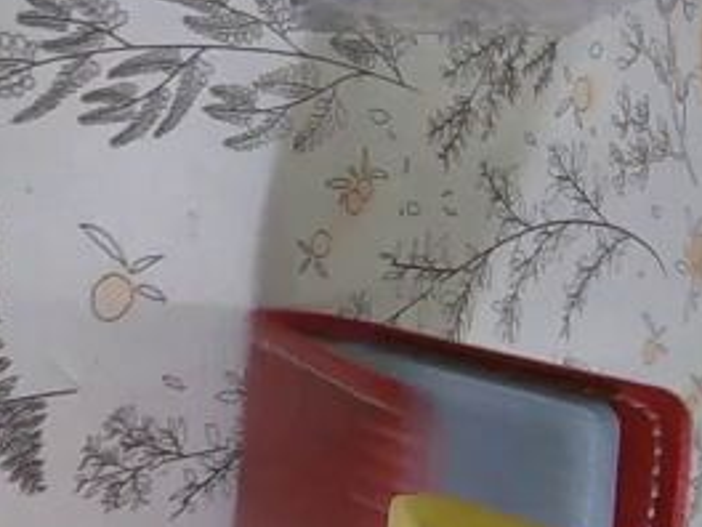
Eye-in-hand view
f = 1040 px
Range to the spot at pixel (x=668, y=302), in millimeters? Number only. 340
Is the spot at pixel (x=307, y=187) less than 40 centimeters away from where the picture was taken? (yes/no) yes
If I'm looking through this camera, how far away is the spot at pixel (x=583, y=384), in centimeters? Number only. 16.2
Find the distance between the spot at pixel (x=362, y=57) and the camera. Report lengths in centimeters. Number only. 21.1
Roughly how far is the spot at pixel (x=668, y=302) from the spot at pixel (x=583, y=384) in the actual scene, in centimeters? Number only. 18.9
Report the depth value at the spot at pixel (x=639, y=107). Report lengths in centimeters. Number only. 31.1
